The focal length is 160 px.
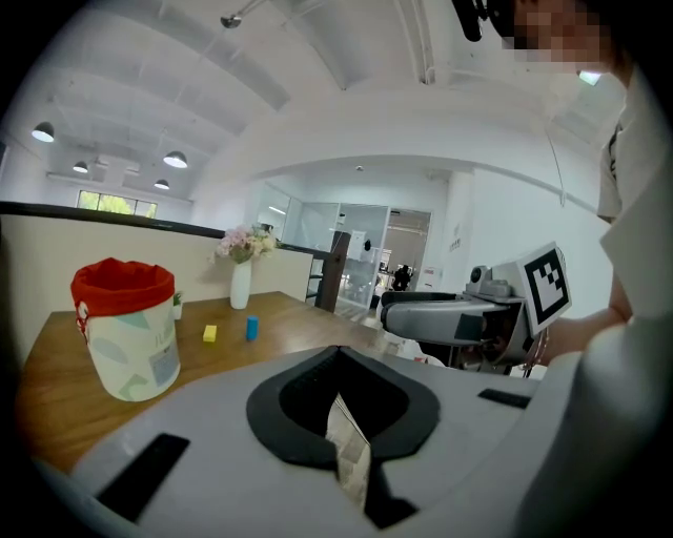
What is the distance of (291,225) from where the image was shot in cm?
403.3

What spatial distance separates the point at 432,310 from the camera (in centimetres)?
10.0

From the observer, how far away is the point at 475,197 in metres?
1.056

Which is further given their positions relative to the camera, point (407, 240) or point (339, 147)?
point (407, 240)

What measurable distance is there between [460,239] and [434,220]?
5.230 ft

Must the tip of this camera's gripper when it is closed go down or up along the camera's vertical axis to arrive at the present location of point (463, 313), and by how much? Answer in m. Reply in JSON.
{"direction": "up", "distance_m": 0.021}

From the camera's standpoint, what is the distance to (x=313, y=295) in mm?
1453

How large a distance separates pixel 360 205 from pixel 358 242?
33.23 inches

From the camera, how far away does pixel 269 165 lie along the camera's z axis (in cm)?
221.3

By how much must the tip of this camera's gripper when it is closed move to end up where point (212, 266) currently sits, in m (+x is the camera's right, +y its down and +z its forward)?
(-0.500, -0.061, 0.426)

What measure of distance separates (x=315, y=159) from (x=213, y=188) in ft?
10.001

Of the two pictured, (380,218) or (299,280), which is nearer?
(299,280)

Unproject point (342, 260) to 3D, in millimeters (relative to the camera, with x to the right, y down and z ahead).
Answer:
(58, -91, 1725)

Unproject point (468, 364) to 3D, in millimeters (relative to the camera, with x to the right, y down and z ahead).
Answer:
(122, 89, 109)

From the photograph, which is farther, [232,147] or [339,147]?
[232,147]

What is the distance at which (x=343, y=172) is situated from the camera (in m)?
3.332

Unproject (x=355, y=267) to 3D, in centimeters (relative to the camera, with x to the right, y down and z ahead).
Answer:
(43.0, -2.1, 356.7)

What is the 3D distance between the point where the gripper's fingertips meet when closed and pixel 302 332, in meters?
0.461

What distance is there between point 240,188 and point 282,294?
10.091 ft

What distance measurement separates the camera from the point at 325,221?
3863mm

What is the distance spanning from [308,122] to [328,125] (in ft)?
1.444

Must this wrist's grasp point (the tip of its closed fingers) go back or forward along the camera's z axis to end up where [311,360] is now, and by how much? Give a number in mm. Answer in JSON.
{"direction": "back", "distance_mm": 28}

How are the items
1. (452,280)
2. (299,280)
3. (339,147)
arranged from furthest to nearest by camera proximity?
(339,147) > (452,280) > (299,280)

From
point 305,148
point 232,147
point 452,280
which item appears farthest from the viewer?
point 232,147

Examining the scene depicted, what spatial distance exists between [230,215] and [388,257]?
3676mm

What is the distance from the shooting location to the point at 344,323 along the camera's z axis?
673 millimetres

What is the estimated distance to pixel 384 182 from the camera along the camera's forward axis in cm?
312.5
